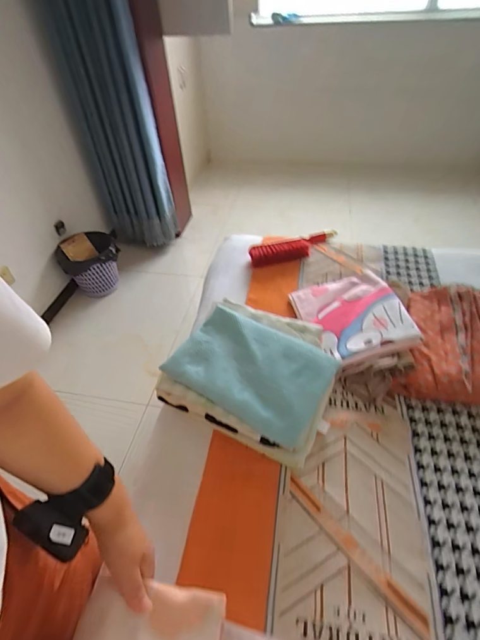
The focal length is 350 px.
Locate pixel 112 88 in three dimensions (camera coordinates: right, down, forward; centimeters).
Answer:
(-47.8, -87.0, 132.2)

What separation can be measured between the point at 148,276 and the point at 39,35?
993mm

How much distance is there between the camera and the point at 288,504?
569 millimetres

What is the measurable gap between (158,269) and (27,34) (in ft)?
3.273

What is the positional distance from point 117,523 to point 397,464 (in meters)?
0.466

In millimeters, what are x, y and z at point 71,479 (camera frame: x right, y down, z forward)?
(-176, 166, 367)

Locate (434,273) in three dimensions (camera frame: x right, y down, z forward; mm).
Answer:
(524, -125, 946)

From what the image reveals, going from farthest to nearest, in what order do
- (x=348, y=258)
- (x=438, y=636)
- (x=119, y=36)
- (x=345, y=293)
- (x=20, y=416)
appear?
1. (x=119, y=36)
2. (x=348, y=258)
3. (x=345, y=293)
4. (x=438, y=636)
5. (x=20, y=416)

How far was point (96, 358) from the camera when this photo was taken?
152.1cm

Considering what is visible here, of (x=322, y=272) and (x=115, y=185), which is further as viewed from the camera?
(x=115, y=185)

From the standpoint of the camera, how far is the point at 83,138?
1.485m

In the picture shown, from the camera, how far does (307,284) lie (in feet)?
3.050

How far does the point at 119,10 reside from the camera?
1.082 metres

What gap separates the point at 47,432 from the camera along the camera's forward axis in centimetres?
35.4

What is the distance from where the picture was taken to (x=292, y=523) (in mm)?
549

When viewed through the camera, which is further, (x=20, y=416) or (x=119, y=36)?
(x=119, y=36)

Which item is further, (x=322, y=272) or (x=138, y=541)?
(x=322, y=272)

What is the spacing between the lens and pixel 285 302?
0.900 metres

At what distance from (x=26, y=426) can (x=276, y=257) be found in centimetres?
77.4

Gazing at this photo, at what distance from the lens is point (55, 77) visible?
4.208ft

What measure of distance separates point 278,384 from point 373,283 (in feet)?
1.432

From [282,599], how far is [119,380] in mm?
1155

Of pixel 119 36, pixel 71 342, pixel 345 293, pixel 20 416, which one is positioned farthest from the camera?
pixel 71 342
